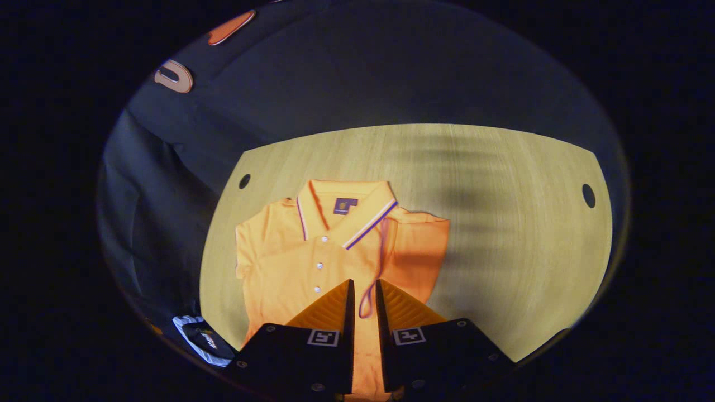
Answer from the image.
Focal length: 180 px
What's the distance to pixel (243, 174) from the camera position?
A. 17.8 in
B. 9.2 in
A
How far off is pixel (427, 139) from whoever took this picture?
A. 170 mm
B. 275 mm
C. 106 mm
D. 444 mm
B
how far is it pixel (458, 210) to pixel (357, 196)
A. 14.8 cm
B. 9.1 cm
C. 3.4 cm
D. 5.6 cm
A
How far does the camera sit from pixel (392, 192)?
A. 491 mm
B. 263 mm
B
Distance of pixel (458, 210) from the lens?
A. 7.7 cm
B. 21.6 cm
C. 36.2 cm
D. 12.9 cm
B
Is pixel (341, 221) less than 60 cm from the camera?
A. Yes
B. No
A
